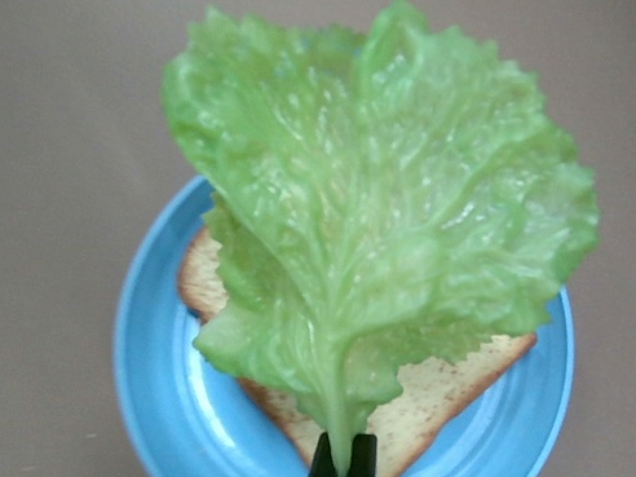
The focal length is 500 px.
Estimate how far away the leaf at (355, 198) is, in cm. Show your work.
True size ≈ 10.9 cm
Edges: (211, 9), (471, 350)
Size in the image = √((471 - 211)² + (350 - 9)²) = 429 px
Depth = focal length · true size / size in the image = 500 · 10.9 / 429 = 12.7 cm
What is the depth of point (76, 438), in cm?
23.2
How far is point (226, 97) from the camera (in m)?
0.110
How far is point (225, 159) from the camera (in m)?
0.111
